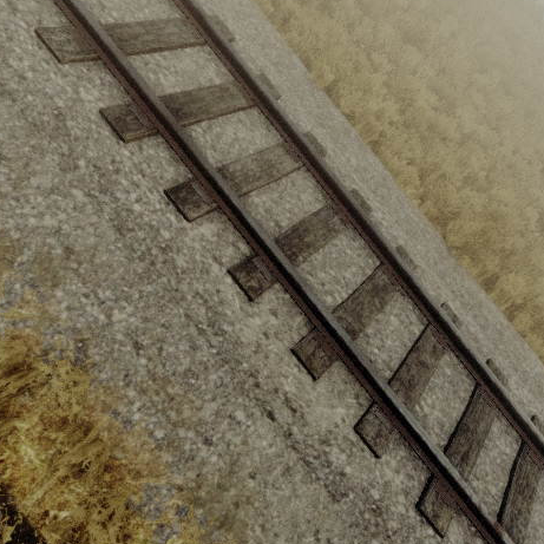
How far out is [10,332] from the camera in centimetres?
291

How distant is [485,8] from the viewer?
13.5 meters

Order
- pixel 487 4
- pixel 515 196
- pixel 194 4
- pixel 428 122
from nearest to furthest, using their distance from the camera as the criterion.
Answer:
pixel 194 4 → pixel 428 122 → pixel 515 196 → pixel 487 4

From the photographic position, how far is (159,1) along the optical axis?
512 centimetres

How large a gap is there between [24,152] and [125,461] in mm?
2815

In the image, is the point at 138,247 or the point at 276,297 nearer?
the point at 138,247

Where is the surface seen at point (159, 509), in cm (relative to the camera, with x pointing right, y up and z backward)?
(-89, -189, -279)

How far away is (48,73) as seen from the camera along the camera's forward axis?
150 inches

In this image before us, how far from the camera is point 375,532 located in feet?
10.8

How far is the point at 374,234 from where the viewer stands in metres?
4.80

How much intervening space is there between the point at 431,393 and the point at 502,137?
8.88m

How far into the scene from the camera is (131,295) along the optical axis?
331 centimetres

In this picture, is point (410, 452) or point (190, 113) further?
point (190, 113)

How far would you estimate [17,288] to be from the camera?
118 inches

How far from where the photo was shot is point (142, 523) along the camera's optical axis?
9.10 feet

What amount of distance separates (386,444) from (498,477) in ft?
5.85

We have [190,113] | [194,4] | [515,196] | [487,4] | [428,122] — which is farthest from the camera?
[487,4]

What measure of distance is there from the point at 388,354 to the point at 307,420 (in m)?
1.39

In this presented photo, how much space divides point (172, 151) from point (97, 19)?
5.77 feet

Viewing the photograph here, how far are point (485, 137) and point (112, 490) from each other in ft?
34.4

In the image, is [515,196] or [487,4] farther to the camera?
[487,4]

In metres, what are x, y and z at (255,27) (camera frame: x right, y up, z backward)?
(-0.25, 3.70, -6.26)

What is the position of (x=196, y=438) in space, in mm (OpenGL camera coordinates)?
(-625, -1389, -2991)
